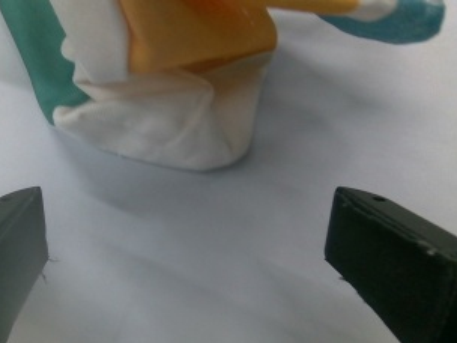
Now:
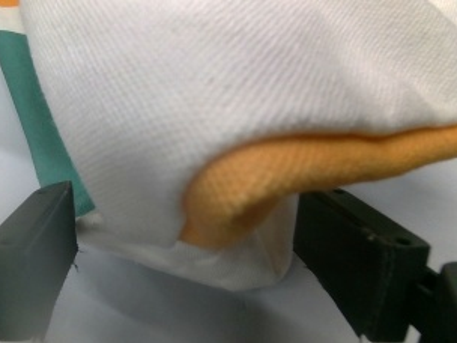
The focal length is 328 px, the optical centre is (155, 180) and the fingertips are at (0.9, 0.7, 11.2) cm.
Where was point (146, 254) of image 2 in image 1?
[127, 145]
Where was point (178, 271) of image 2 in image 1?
[152, 157]
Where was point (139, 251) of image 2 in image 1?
[120, 140]
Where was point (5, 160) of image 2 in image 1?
[9, 90]
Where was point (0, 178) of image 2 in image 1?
[6, 103]
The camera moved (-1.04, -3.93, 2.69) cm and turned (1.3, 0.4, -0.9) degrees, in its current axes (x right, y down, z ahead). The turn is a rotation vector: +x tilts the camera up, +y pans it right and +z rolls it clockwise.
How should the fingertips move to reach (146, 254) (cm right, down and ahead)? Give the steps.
In image 1: (127, 145)
Lens distortion: small
With the camera's turn undone = (127, 145) rotated by (-1.3, -0.4, 0.9) degrees = (125, 152)
Disparity in y = 152 - 254 = -102 px
Pixels from centre = 152 - 180 = -28 px
Depth = (focal length * move down - pixels from centre * move ahead) / disparity = (328 * (-3.93) - (-28) * 2.69) / (-102) = (-1289.04 - (-75.32)) / (-102) = -1213.72 / (-102) = 11.9 cm
Right of the camera = (x - centre x) * depth / focal length = (146 - 155) * 11.9 / 328 = -0.3 cm
Down from the camera = (y - centre y) * depth / focal length = (254 - 180) * 11.9 / 328 = 2.7 cm
From the fingertips = (right, down, depth) - fingertips = (-0.3, 2.7, 11.9) - (0.9, 0.7, 11.2) = (-1.2, 2.0, 0.7) cm
Between the fingers? no
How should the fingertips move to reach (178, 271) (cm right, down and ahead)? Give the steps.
In image 1: (152, 157)
Lens distortion: small
With the camera's turn undone = (152, 157) rotated by (-1.3, -0.4, 0.9) degrees = (150, 164)
Disparity in y = 164 - 271 = -107 px
Pixels from centre = 164 - 180 = -16 px
Depth = (focal length * move down - pixels from centre * move ahead) / disparity = (328 * (-3.93) - (-16) * 2.69) / (-107) = (-1289.04 - (-43.04)) / (-107) = -1246 / (-107) = 11.6 cm
Right of the camera = (x - centre x) * depth / focal length = (178 - 155) * 11.6 / 328 = 0.8 cm
Down from the camera = (y - centre y) * depth / focal length = (271 - 180) * 11.6 / 328 = 3.2 cm
From the fingertips = (right, down, depth) - fingertips = (0.8, 3.2, 11.6) - (0.9, 0.7, 11.2) = (-0.1, 2.5, 0.4) cm
Between the fingers? no
